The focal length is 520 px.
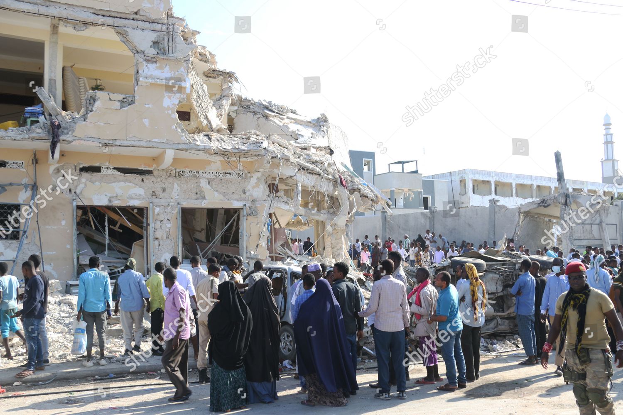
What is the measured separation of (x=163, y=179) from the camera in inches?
508

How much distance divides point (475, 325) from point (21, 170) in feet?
34.1

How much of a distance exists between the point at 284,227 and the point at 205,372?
41.0 feet

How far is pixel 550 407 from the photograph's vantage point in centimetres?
589

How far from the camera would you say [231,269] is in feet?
25.1

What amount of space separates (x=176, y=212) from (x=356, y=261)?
11170 millimetres

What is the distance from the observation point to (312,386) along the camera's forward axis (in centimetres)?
602

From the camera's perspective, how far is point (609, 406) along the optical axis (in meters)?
4.49

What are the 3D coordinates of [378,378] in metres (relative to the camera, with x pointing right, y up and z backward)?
(0.90, -2.31, -6.95)

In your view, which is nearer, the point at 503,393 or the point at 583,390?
the point at 583,390

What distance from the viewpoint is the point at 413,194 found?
4506 centimetres

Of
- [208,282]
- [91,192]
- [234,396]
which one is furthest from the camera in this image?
[91,192]

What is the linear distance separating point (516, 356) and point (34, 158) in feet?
36.0

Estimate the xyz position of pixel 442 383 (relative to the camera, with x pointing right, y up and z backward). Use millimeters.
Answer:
(1796, -2418, -7086)

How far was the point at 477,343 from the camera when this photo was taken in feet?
23.8

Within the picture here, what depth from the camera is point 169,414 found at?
18.9 ft

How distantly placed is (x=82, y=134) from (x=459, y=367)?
948 cm

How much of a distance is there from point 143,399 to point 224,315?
174 cm

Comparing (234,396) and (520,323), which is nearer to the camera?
(234,396)

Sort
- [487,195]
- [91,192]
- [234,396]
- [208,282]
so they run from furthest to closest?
[487,195] → [91,192] → [208,282] → [234,396]

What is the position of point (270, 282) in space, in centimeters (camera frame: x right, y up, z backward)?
(-51, -94, -640)

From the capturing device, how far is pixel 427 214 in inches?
1246

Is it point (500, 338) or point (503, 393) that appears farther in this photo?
point (500, 338)
